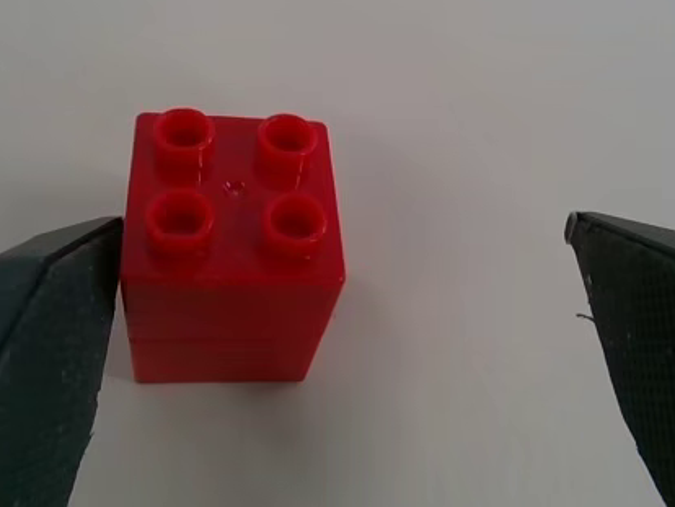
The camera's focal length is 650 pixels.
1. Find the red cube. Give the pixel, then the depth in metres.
(232, 243), 0.092 m
